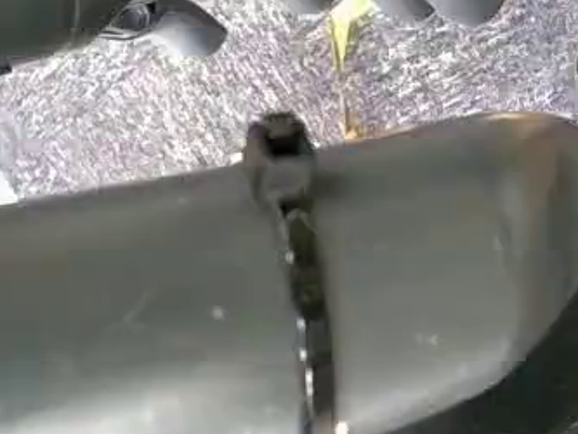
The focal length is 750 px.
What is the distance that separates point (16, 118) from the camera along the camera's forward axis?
3.453ft

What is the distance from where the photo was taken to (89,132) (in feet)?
3.251

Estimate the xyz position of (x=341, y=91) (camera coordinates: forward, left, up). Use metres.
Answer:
(0.766, -0.054, 0.130)

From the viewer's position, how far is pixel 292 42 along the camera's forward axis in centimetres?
76.9

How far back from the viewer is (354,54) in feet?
2.418

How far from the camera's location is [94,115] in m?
0.971

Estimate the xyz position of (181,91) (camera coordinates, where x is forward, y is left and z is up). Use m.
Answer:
(0.876, 0.125, 0.148)

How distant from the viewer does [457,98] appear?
702 millimetres

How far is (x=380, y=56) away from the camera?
0.724 meters

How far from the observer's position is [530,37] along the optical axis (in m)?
0.639

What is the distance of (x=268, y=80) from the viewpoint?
0.804 meters
